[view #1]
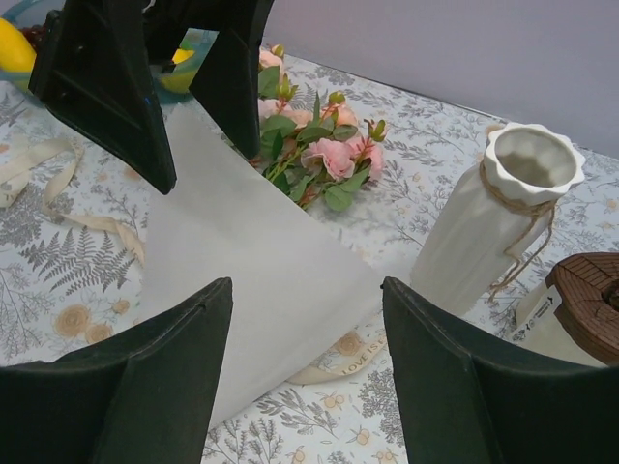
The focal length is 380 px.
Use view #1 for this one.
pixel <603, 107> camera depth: 0.573 m
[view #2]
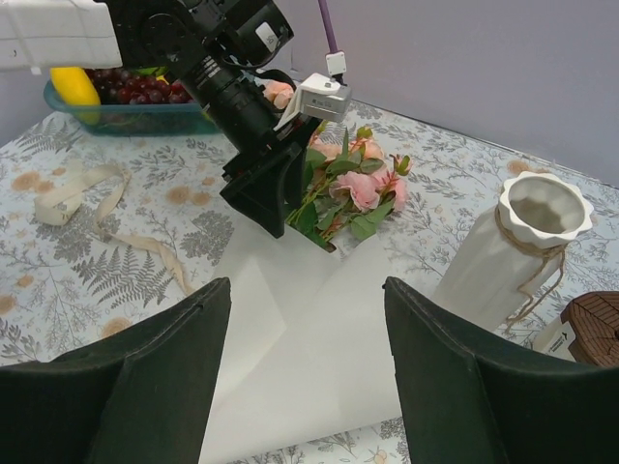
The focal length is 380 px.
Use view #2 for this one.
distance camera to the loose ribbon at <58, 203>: 0.622 m
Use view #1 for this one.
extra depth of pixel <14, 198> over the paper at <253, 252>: 0.130 m
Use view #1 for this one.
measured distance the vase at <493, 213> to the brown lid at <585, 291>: 0.152 m
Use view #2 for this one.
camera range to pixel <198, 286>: 0.532 m
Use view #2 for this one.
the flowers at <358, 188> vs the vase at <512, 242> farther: the flowers
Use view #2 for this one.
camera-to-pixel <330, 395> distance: 0.422 m
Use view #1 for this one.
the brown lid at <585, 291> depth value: 0.354 m
